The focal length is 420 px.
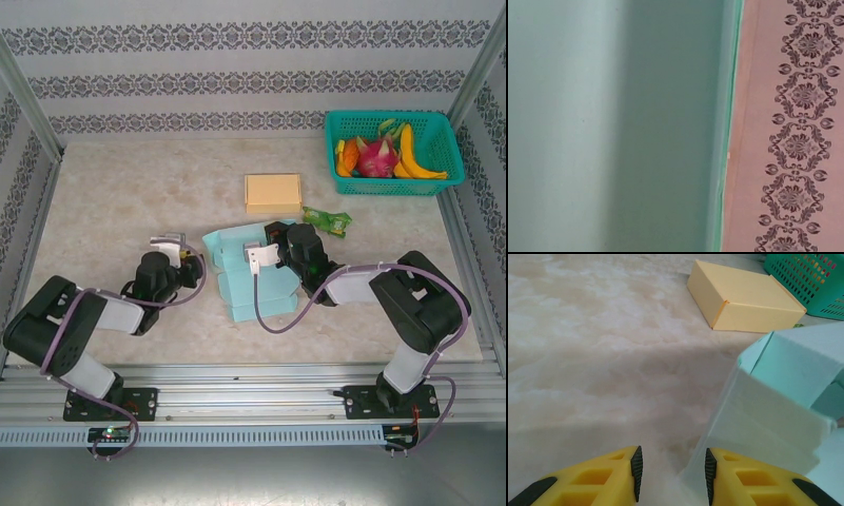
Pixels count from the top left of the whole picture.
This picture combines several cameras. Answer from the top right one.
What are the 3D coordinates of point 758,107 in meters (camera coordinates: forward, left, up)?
(0.495, -0.099, 0.021)

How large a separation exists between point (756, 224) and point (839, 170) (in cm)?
11.2

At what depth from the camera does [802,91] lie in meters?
0.48

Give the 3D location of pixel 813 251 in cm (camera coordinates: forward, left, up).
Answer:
(44.7, -15.4, -14.1)

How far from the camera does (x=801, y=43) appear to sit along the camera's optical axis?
488mm

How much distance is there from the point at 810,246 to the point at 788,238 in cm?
2.6

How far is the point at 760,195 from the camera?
0.48 metres

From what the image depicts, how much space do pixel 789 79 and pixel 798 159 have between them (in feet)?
0.31

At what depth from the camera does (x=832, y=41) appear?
18.69 inches

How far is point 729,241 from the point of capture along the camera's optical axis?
48.3cm

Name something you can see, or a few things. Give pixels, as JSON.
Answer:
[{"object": "teal paper box", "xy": [533, 116]}]

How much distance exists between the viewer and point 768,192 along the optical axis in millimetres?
476

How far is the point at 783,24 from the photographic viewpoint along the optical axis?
1.636 feet

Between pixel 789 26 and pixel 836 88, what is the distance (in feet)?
0.31

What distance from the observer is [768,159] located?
18.95 inches
